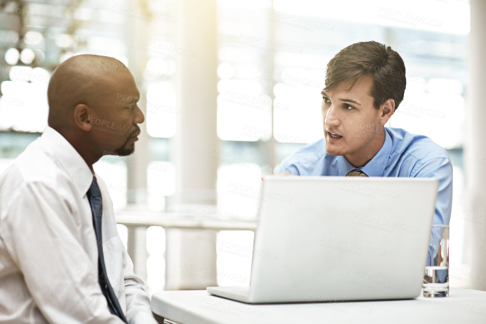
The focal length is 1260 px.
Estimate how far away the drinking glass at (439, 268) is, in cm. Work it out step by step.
Opposite edges: (436, 225), (435, 297)
Physical size: about 15.8 cm
Size in pixels = sqrt((436 - 435)^2 + (297 - 225)^2) = 72 px
Distance = focal length * physical size / size in pixels = 1260 * 15.8 / 72 = 276.5 cm
